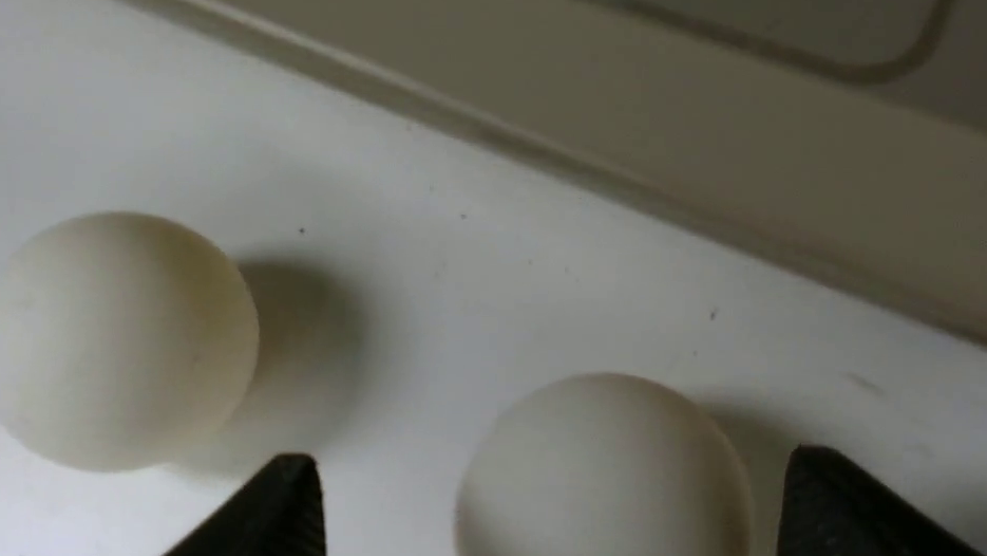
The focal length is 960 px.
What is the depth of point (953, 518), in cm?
14.5
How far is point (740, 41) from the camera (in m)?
0.172
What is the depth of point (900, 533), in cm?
9.2
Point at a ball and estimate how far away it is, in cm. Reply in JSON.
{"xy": [119, 339], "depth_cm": 13.0}
